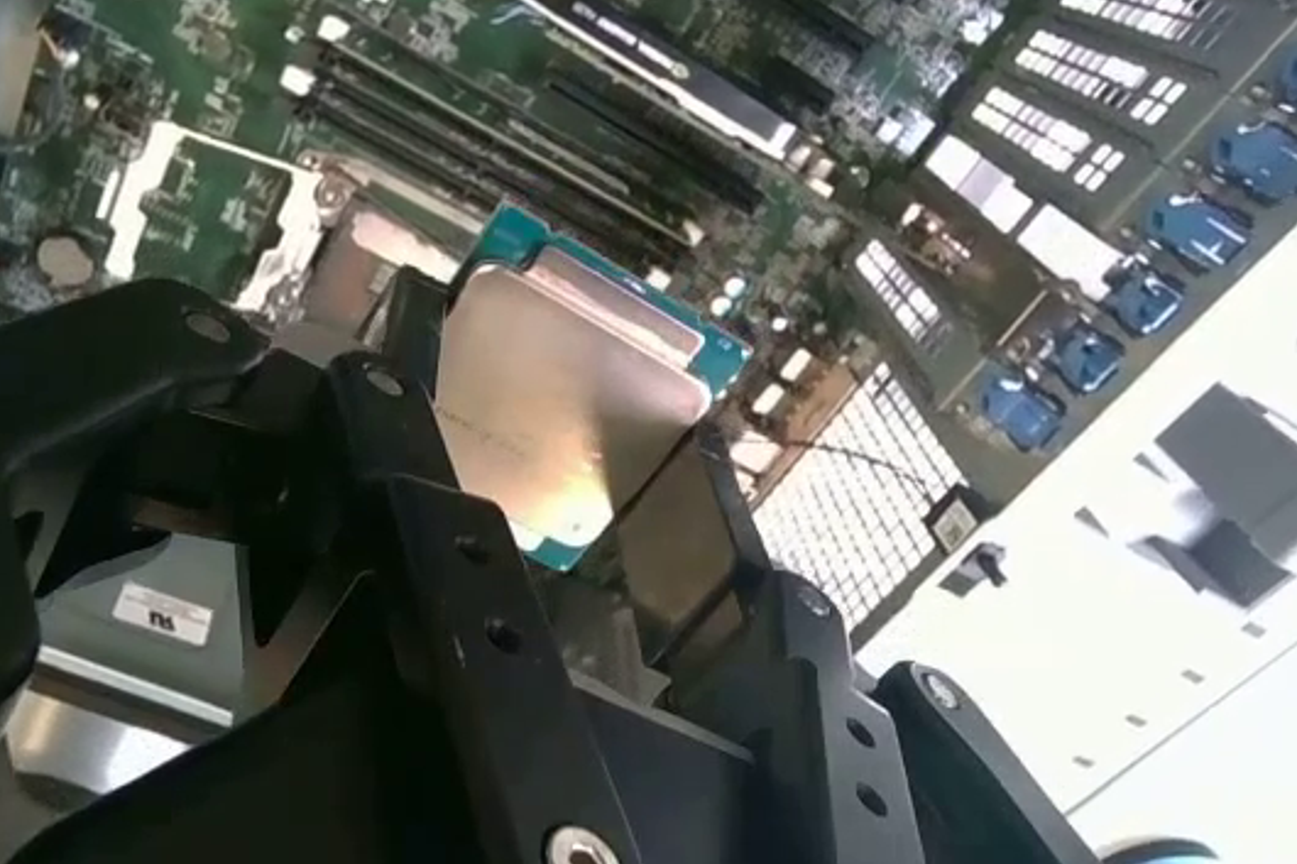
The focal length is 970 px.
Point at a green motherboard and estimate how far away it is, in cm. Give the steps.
Pixel: (297, 35)
Endpoints: (40, 66), (938, 97)
Size in pixels = sqrt((938 - 40)^2 + (97 - 66)^2) = 899 px
Actual size ≈ 31.3 cm
Depth = focal length * actual size / size in pixels = 970 * 31.3 / 899 = 33.8 cm
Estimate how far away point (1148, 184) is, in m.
0.247
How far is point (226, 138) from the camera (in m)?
0.344
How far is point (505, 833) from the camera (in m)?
0.061
